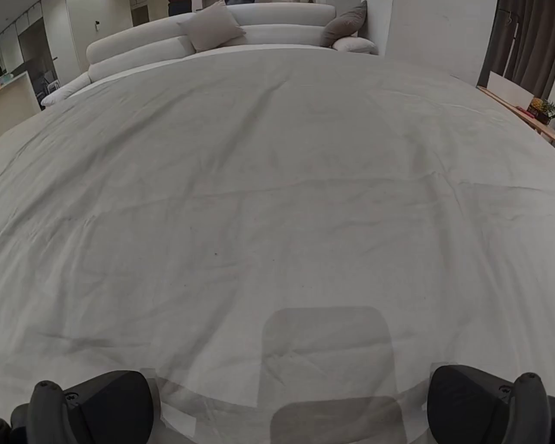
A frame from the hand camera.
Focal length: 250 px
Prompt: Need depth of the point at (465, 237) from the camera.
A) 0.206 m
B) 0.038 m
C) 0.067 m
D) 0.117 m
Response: A) 0.206 m

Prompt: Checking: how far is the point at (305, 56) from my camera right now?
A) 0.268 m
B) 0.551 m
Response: B) 0.551 m

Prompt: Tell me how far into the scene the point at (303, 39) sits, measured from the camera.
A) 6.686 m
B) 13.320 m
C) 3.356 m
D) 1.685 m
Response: D) 1.685 m

